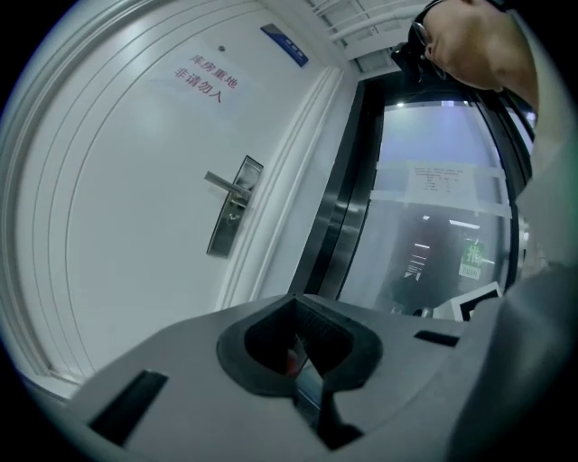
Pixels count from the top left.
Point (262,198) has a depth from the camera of 43.5 centimetres.
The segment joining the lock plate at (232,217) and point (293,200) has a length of 21.8 centimetres.
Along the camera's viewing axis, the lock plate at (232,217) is 40.3 centimetres out.
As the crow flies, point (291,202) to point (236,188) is 20.6 centimetres.
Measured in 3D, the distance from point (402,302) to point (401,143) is 82.4 centimetres.
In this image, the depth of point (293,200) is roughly 48.8 centimetres.
